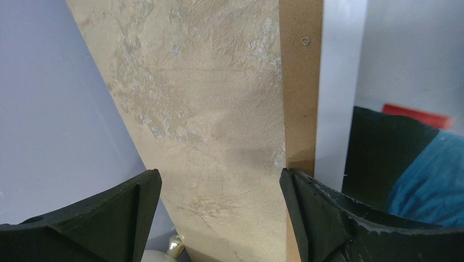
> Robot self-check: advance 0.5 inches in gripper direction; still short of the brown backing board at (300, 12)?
yep
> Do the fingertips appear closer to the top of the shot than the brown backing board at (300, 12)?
nope
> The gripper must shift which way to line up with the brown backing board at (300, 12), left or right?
right
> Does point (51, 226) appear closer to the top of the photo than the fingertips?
nope
